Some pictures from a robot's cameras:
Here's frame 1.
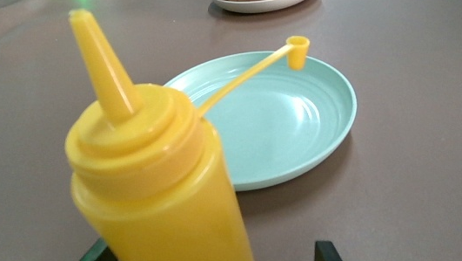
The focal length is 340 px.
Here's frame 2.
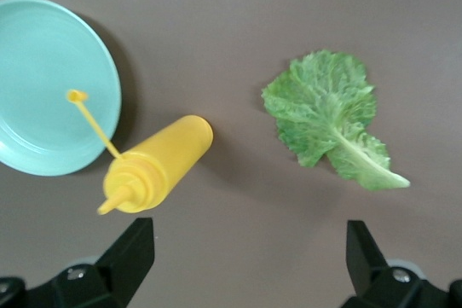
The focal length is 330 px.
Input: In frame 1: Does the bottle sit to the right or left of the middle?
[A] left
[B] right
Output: [A] left
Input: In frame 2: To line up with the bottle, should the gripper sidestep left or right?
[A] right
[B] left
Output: [B] left
